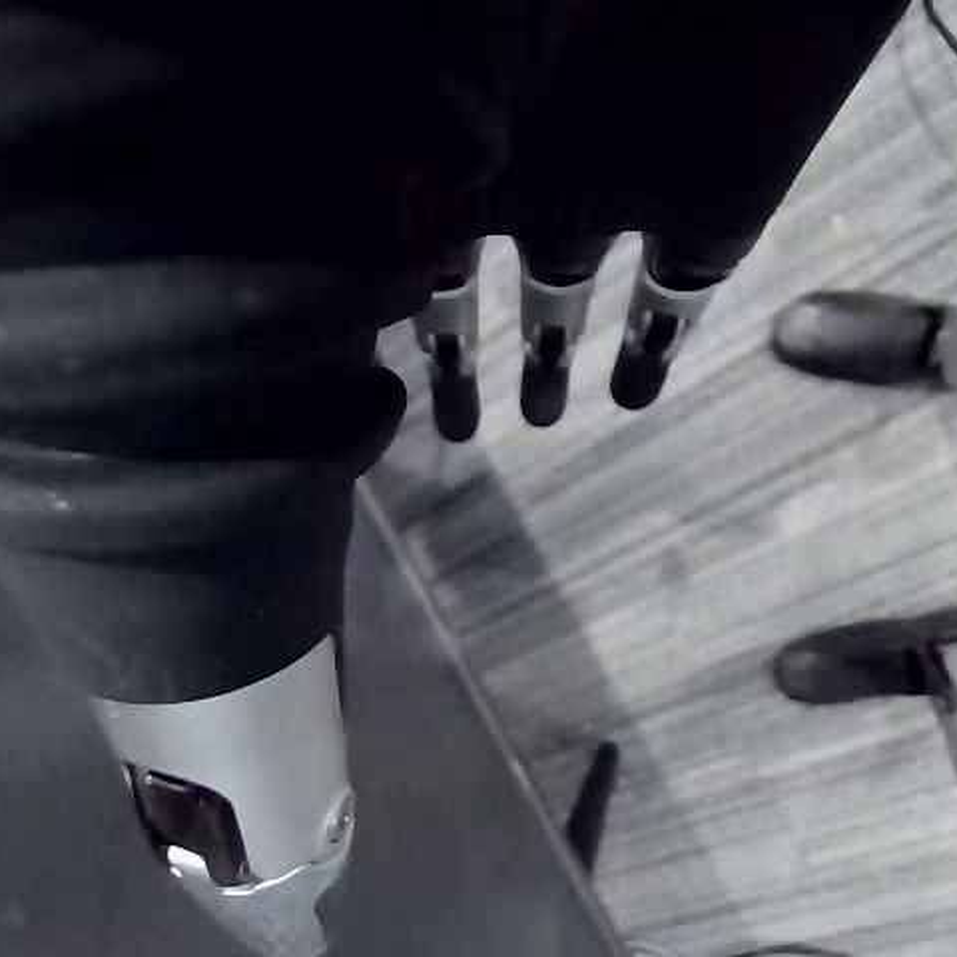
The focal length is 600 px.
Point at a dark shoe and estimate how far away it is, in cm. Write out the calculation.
Position in the image: (856, 337)
Edge pixels: (856, 381), (859, 291)
Apparent size = sqrt((859 - 856)^2 + (381 - 291)^2) = 90 px
True size: about 7.0 cm
Distance from the camera = focal length * true size / apparent size = 600 * 7.0 / 90 = 46.7 cm
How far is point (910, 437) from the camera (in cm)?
49.4
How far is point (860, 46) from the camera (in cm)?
6.5
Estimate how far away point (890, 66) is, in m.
0.464
